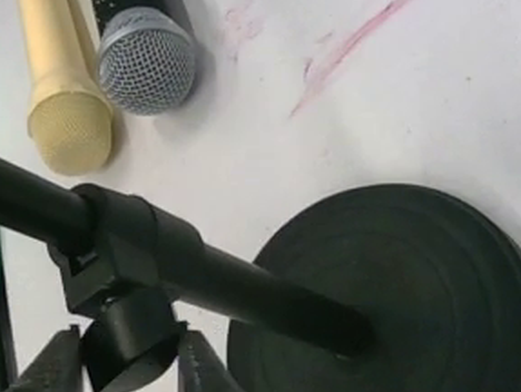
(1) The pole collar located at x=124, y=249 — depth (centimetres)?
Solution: Around 14.4 cm.
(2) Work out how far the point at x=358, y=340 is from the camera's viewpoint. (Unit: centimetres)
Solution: Around 25.3 cm.
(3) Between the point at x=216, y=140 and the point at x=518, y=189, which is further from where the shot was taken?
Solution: The point at x=216, y=140.
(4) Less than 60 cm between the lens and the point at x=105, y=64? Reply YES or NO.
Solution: YES.
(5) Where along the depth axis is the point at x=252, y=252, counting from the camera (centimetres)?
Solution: Around 32.5 cm.
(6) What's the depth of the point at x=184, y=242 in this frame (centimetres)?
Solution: Around 16.4 cm.
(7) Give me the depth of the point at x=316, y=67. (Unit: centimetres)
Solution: Around 32.4 cm.
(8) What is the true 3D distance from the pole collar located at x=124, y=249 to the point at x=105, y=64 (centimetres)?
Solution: Around 22.3 cm.
